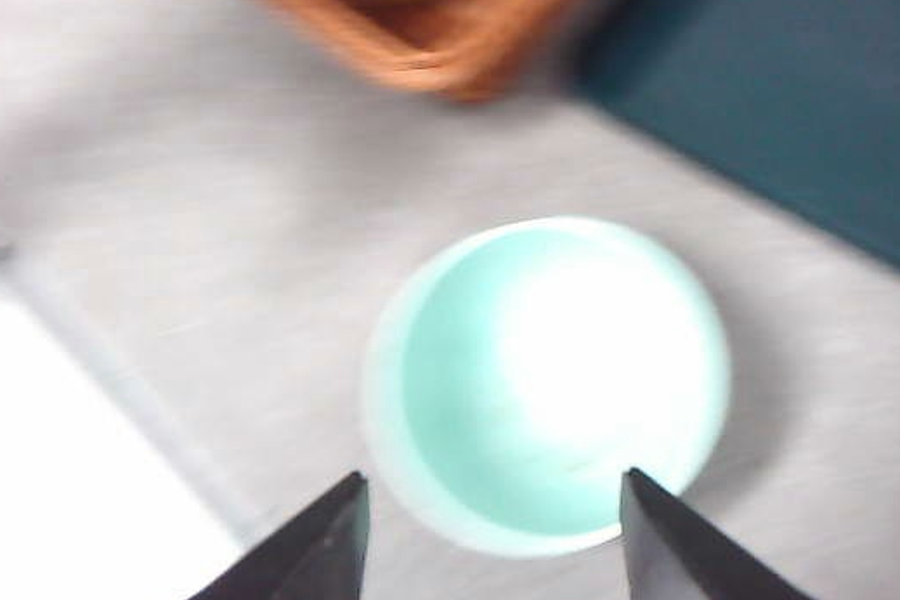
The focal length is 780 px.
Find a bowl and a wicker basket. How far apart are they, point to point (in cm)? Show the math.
Bowl: at (548, 358), depth ≈ 33.2 cm
Wicker basket: at (460, 45), depth ≈ 32.5 cm
Difference across the image ≈ 13.6 cm
Depth difference = 33.2 − 32.5 = 0.7 cm
Total distance = √(difference across the image² + depth difference²) = √(13.6² + 0.7²) = 13.6 cm
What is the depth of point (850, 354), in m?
0.297
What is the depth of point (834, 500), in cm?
28.1
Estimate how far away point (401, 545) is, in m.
0.321
